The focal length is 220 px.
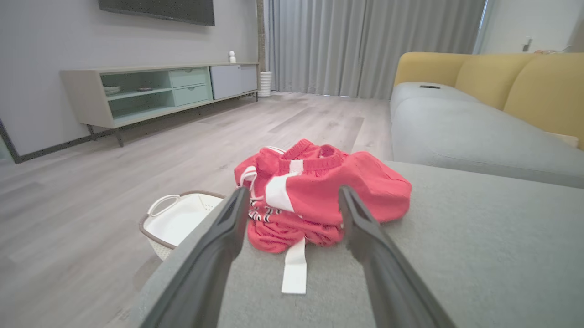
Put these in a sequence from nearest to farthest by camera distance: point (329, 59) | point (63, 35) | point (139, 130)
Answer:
point (63, 35) < point (139, 130) < point (329, 59)

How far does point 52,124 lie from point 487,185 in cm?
229.1

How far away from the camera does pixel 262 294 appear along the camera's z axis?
0.23 m

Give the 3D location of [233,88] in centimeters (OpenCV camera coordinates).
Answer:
(-68.6, -100.0, 259.7)

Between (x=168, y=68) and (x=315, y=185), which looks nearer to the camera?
(x=315, y=185)

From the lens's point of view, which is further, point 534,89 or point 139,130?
point 139,130

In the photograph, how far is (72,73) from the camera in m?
1.39

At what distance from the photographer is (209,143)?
167.3 centimetres

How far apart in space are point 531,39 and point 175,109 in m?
3.00

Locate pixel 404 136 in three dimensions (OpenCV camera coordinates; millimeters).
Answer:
(509, -166, 996)

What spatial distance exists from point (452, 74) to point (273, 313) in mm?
3090

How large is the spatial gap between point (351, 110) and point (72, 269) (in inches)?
109.27

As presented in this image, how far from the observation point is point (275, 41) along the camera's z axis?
12.621 ft

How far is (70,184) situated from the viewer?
112.2 cm

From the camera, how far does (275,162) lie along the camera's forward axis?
359 millimetres

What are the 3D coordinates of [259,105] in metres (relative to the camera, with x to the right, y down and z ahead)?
(-0.428, -0.911, 2.961)

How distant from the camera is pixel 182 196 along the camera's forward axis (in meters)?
0.77

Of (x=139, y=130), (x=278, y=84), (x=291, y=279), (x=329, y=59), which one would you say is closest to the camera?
(x=291, y=279)

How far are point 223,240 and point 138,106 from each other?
2345mm

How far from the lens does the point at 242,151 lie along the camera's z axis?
1539 mm

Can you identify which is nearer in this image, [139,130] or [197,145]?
[197,145]

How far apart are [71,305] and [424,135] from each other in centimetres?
122.2

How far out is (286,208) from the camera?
264 millimetres
